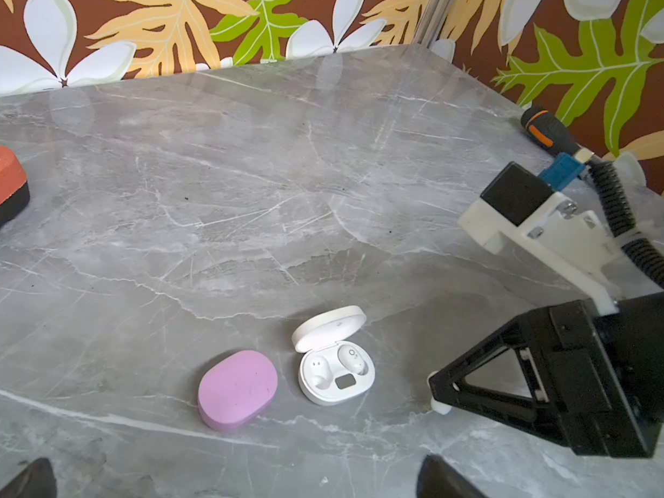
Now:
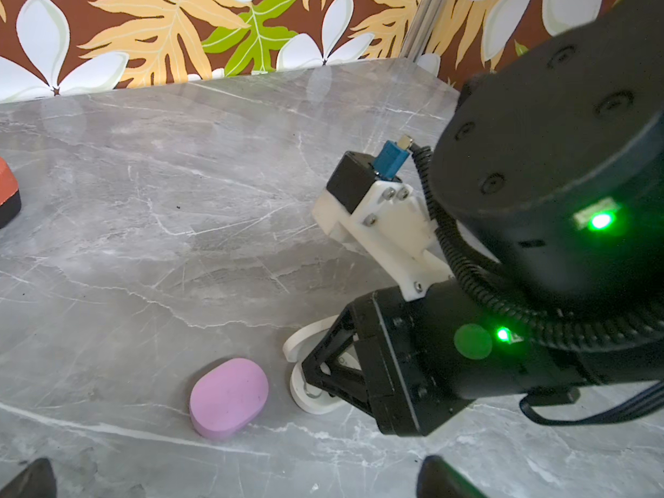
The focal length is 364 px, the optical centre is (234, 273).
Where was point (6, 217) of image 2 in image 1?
[15, 208]
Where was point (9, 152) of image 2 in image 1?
[18, 144]
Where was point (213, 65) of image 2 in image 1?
[221, 54]
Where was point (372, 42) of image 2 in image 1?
[384, 29]
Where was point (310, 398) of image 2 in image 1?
[319, 390]
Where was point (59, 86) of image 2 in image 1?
[66, 78]
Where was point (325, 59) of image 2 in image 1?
[335, 46]
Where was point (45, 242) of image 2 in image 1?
[53, 234]
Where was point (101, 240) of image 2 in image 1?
[110, 232]
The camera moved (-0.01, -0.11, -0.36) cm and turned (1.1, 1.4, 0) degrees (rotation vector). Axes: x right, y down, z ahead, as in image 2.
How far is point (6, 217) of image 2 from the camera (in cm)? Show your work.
Same point in image 1: (15, 208)
Lens distortion: small
With the camera's turn undone = (15, 208) rotated by (-1.1, -1.4, 0) degrees = (3, 214)
Parallax in x = 3 - 6 = -3 px, too small to triangulate
Depth by eye ~ 34.8 cm
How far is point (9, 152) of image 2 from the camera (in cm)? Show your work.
Same point in image 1: (18, 144)
Lens distortion: small, but non-square pixels can throw off triangulation
Depth by eye ~ 42.3 cm
